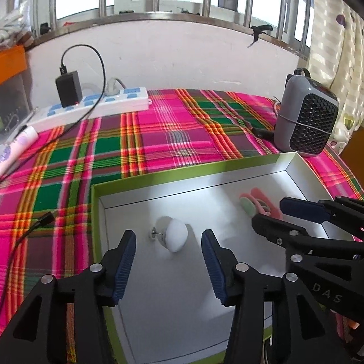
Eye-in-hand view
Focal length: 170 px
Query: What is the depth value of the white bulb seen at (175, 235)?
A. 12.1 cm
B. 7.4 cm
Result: A
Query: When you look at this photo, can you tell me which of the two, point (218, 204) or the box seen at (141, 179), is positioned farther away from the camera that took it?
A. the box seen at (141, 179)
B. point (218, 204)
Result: B
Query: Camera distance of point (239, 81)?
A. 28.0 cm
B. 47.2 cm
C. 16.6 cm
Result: B
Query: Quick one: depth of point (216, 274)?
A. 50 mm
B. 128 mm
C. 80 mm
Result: C
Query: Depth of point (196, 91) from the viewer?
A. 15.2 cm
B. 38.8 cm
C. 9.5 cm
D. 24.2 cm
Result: B
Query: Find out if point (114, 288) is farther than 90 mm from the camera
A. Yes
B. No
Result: B
